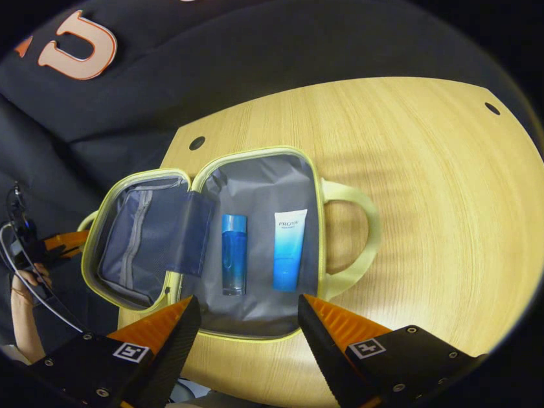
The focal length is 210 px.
Say which is more distant from the camera: the slim blue bottle near column 233, row 253 or pixel column 173, row 79. Pixel column 173, row 79
What distance is the white-to-blue tube near column 288, row 249 from the camera at? A rough figure will do. Roughly 0.27 m
depth check: pixel column 410, row 245 vs pixel column 287, row 95, which is farther Pixel column 287, row 95
